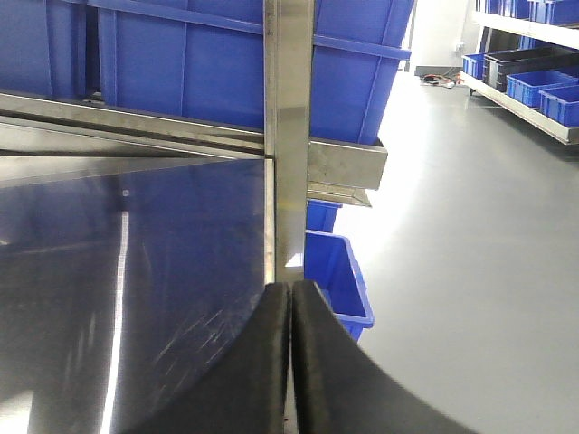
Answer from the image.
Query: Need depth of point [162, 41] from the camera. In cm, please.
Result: 67.0 centimeters
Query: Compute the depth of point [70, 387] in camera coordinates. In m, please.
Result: 0.280 meters
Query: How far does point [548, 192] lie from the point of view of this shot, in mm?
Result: 2436 millimeters
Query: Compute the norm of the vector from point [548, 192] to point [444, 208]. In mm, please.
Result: 652 millimeters
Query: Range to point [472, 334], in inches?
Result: 56.6 inches
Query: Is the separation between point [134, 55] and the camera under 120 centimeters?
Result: yes
